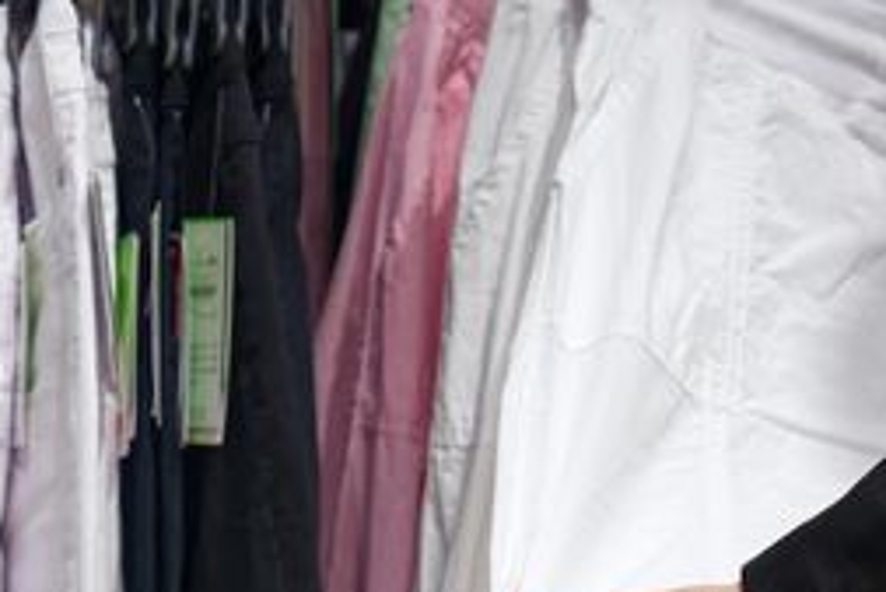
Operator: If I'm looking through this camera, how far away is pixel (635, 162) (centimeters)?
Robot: 136.9
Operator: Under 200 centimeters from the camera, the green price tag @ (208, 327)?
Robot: yes
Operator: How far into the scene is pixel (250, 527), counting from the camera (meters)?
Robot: 1.374
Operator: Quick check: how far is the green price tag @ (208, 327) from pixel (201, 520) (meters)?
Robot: 0.081
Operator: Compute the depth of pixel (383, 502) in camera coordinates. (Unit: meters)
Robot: 1.429
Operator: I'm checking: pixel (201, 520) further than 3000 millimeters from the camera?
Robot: no
